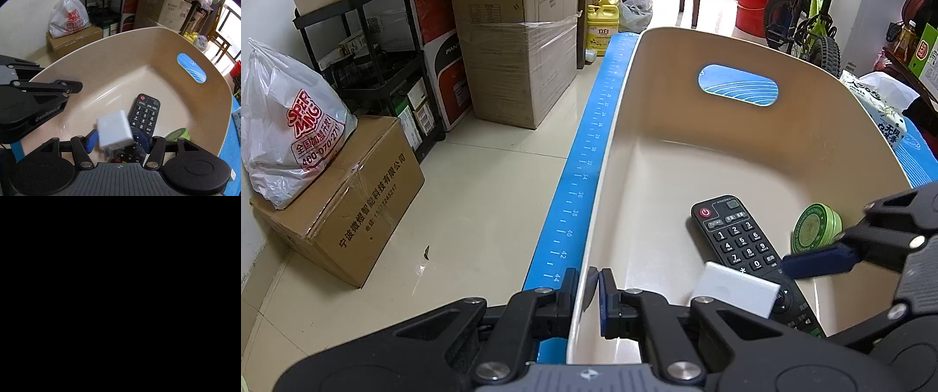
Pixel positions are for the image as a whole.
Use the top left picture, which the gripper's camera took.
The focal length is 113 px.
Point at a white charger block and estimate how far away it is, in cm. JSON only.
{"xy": [114, 128], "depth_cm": 13.4}
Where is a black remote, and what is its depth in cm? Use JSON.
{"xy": [144, 114], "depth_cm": 19.8}
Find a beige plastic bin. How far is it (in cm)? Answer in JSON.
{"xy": [120, 60], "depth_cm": 19.0}
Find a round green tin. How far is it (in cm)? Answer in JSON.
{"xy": [177, 134], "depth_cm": 17.3}
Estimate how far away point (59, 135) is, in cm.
17.2
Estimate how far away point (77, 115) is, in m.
0.20
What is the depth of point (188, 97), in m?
0.23
